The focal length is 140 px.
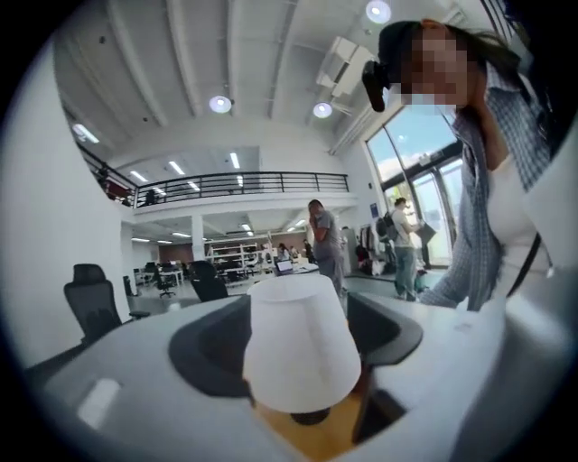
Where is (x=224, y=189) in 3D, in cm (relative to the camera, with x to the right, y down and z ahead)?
(-207.7, -118.8, 372.9)

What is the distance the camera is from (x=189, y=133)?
3.159 metres

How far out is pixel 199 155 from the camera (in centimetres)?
353.6

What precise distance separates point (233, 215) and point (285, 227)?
1.974m

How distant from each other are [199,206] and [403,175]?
17.939 ft

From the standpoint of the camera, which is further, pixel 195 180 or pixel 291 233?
pixel 291 233

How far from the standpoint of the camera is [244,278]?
3.543 metres

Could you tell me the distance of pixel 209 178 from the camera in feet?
12.177

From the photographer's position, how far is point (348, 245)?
13.290 feet

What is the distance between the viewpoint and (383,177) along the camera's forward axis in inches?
133.24

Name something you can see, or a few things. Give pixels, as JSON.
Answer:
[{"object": "lamp", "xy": [302, 347]}]

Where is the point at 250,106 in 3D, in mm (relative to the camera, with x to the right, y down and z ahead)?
(-1318, -3766, 3209)

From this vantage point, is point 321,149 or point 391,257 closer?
point 391,257

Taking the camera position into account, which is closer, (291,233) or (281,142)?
(281,142)

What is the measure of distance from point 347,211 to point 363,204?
2.629 ft

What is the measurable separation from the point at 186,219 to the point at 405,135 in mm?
6478

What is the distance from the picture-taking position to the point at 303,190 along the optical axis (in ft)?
13.344

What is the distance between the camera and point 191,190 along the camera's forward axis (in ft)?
11.796
